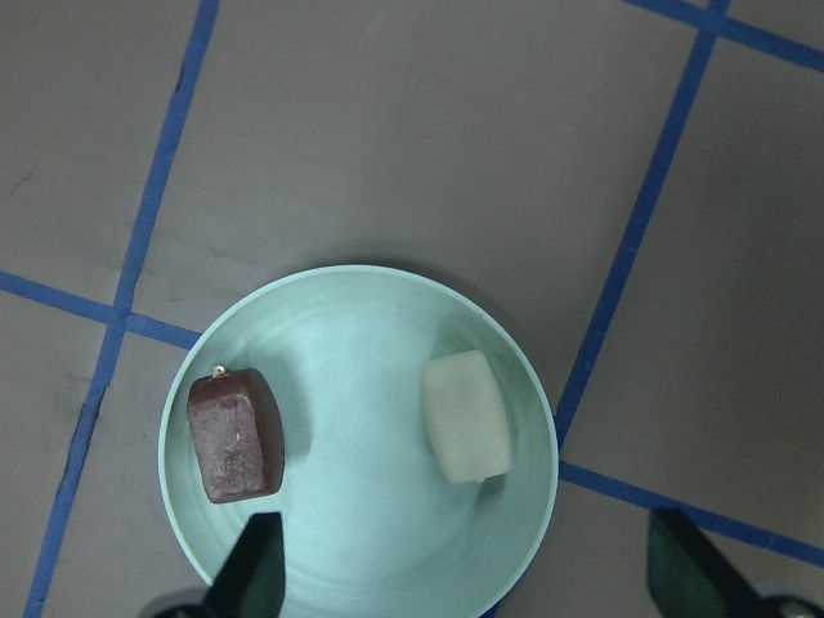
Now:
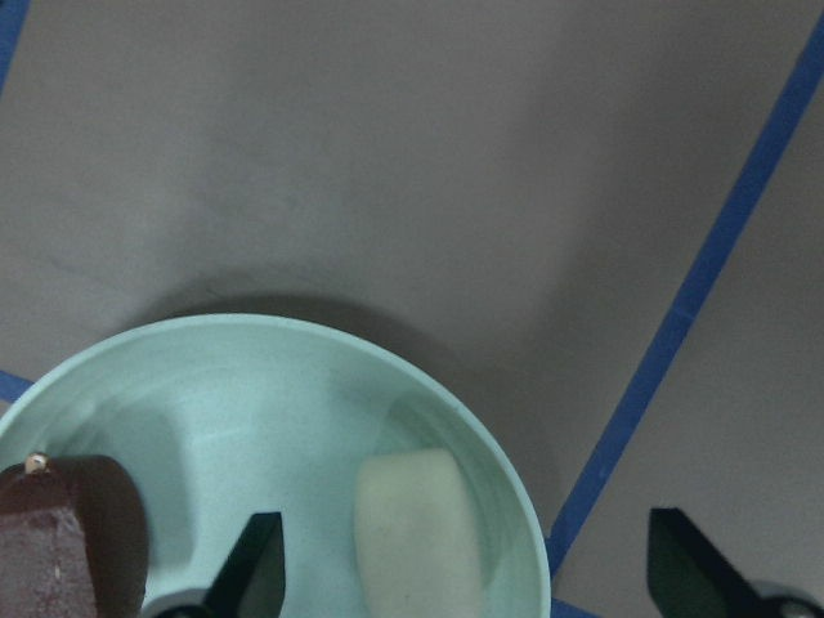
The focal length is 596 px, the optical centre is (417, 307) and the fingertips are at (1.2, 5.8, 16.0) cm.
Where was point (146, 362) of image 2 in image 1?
[277, 308]
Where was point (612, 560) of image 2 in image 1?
[601, 429]
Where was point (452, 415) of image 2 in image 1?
[480, 323]
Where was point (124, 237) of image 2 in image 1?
[257, 230]
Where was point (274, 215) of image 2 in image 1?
[353, 208]
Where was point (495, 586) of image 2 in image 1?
[520, 449]
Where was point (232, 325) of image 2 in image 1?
[335, 273]
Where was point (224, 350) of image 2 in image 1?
[327, 297]
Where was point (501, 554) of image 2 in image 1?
[522, 424]
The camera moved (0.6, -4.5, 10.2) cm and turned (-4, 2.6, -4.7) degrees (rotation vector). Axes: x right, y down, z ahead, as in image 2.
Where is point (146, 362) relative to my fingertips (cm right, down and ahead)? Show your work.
Match in image 1: (277, 308)
Lens distortion: small
Without the rotation = (277, 308) rotated by (4, -2.6, 4.7) degrees = (250, 253)
Parallax in y = 253 - 362 = -109 px
Pixels from centre = 253 - 307 = -54 px
Depth = (focal length · move down - pixels from centre · move ahead) / parallax = (596 · (-4.5) - (-54) · 10.2) / (-109) = (-2682 - (-550.8)) / (-109) = -2131.2 / (-109) = 19.6 cm
Right of the camera = (x - centre x) · depth / focal length = (146 - 417) · 19.6 / 596 = -8.9 cm
Down from the camera = (y - centre y) · depth / focal length = (362 - 307) · 19.6 / 596 = 1.8 cm
From the fingertips = (right, down, depth) - fingertips = (-8.9, 1.8, 19.6) - (1.2, 5.8, 16.0) = (-10.1, -4.0, 3.6) cm
If I closed now, would that point be between the fingertips? no
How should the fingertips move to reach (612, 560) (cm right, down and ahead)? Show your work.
Match in image 1: (601, 429)
Lens distortion: small
Without the rotation = (601, 429) rotated by (4, -2.6, 4.7) degrees = (561, 398)
Parallax in y = 398 - 560 = -162 px
Pixels from centre = 398 - 307 = 91 px
Depth = (focal length · move down - pixels from centre · move ahead) / parallax = (596 · (-4.5) - 91 · 10.2) / (-162) = (-2682 - 928.2) / (-162) = -3610.2 / (-162) = 22.3 cm
Right of the camera = (x - centre x) · depth / focal length = (612 - 417) · 22.3 / 596 = 7.3 cm
Down from the camera = (y - centre y) · depth / focal length = (560 - 307) · 22.3 / 596 = 9.5 cm
From the fingertips = (right, down, depth) - fingertips = (7.3, 9.5, 22.3) - (1.2, 5.8, 16.0) = (6.1, 3.7, 6.3) cm
If I closed now, would that point be between the fingertips? no
